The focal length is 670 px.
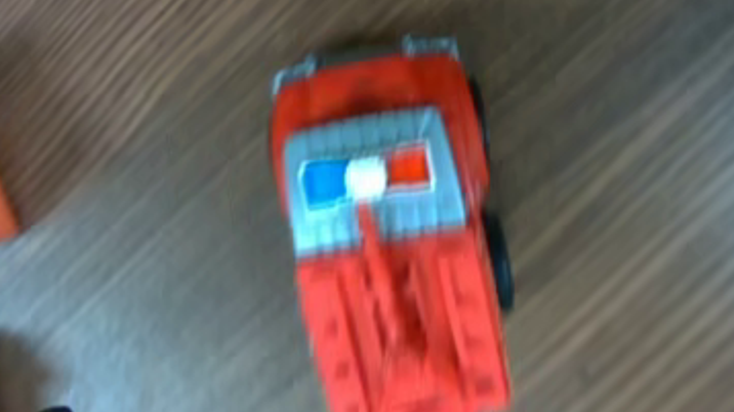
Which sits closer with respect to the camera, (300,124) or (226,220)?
(300,124)

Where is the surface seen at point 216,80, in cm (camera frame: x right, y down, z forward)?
(-4.9, -4.1, 22.3)

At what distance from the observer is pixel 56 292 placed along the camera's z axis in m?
0.240

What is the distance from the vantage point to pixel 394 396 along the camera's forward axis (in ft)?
0.515

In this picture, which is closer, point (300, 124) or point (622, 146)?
point (300, 124)

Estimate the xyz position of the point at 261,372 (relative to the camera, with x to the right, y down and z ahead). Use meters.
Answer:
(-0.036, 0.058, 0.236)

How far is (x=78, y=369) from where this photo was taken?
0.243m

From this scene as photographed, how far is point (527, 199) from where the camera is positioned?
0.715 feet

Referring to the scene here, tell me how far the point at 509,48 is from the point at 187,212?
0.395ft

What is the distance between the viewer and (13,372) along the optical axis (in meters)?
0.246

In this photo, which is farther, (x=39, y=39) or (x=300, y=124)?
(x=39, y=39)

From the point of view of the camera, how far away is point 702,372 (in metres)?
0.220

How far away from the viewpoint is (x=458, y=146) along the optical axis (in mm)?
158

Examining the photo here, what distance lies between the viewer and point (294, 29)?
0.218 metres

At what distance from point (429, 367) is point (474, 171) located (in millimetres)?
50

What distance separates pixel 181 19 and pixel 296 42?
38 mm

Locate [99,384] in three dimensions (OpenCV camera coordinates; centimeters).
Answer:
(-9.4, 6.3, 24.3)

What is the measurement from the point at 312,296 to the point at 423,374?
0.032 m

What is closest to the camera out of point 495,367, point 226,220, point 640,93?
point 495,367

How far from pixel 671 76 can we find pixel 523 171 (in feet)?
0.185

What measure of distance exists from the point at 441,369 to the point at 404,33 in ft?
0.365

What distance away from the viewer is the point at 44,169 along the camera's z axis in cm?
23.4

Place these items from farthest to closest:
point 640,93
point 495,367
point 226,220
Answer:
point 226,220 > point 640,93 > point 495,367
